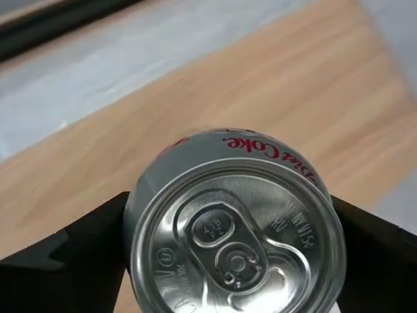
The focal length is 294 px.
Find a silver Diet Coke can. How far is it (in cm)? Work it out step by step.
Pixel: (236, 236)
Edge pixels: (123, 221), (339, 221)
Span in the image = 339 - 123 = 216 px
Actual span ~ 5.7 cm
Distance from the camera = focal length * actual span / span in the image = 294 * 5.7 / 216 = 7.8 cm
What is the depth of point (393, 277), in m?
0.061
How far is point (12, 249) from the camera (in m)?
0.194
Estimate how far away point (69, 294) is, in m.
0.057
